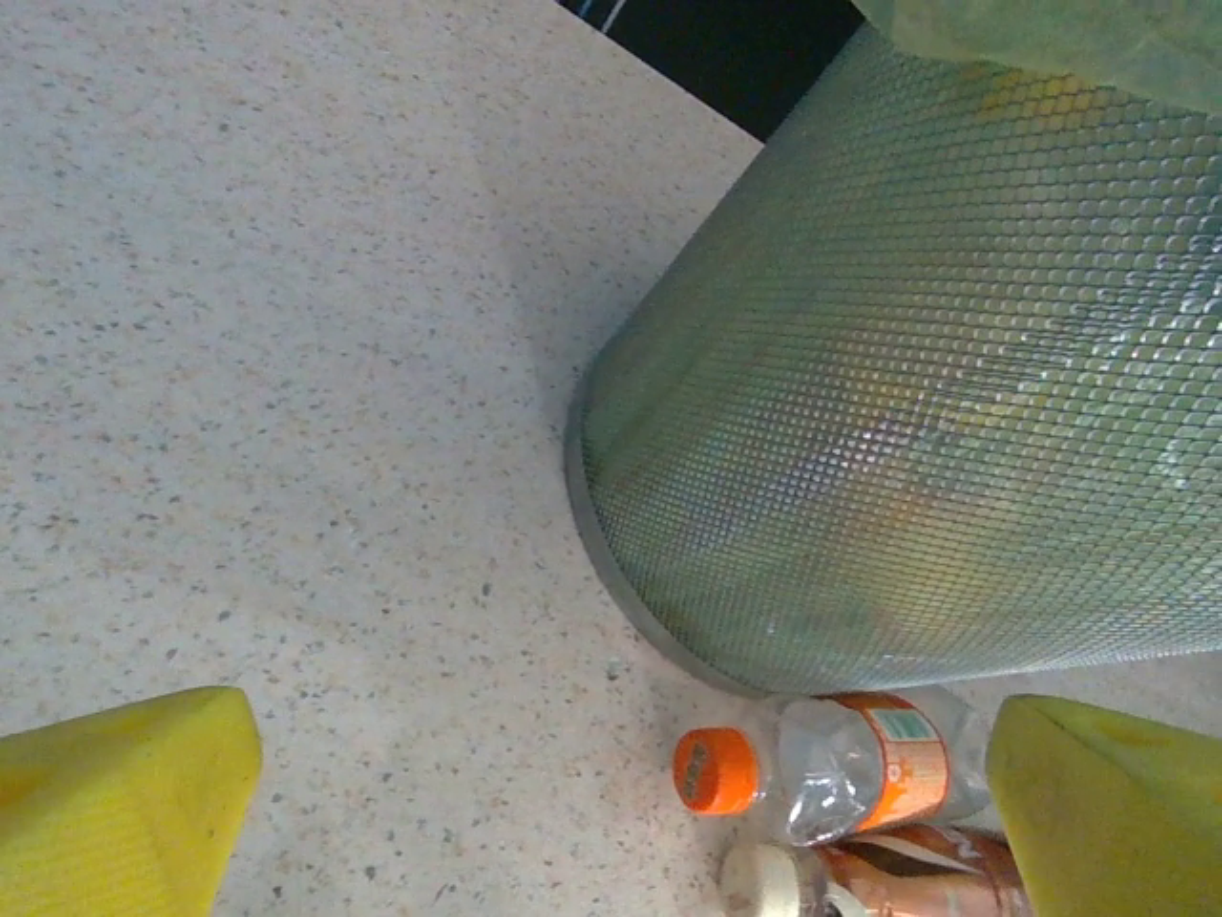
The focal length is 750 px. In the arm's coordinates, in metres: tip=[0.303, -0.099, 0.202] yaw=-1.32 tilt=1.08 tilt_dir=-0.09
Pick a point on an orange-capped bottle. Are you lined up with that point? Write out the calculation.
Orange-capped bottle: at (839, 763)
Going straight down, the gripper lands at: (306, 812)
Offset right in the picture ≈ 0.183 m
Offset up in the picture ≈ 0.022 m
Picture right, in the arm's axes = (cos(yaw), sin(yaw)) = (cos(-1.32), sin(-1.32)) = (0.248, -0.969)
Picture up, in the arm's axes = (-sin(yaw), cos(yaw)) = (0.969, 0.248)
Move = offset right × picture right + offset up × picture up = 0.183 × (0.248, -0.969) + 0.022 × (0.969, 0.248) = (0.067, -0.172) m
Target = tip + move = (0.303, -0.099) + (0.067, -0.172) = (0.370, -0.271) m
Distance to move = √(0.067² + (-0.172)²) = 0.185 m
Lined up (within 0.02 m)? 0.185 ≥ 0.02, so no
